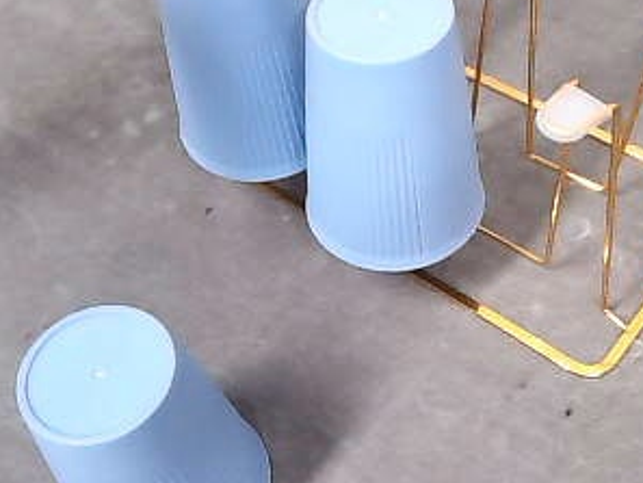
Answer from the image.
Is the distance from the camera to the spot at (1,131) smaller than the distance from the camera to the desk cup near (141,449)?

no

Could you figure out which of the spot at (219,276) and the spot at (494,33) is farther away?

spot at (494,33)

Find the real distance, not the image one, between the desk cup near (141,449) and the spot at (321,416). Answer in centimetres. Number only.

12.1

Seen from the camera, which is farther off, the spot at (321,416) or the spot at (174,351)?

spot at (321,416)

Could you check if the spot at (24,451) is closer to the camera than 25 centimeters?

no

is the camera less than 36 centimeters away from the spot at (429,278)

no

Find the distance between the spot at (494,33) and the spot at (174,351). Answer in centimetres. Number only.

31.6

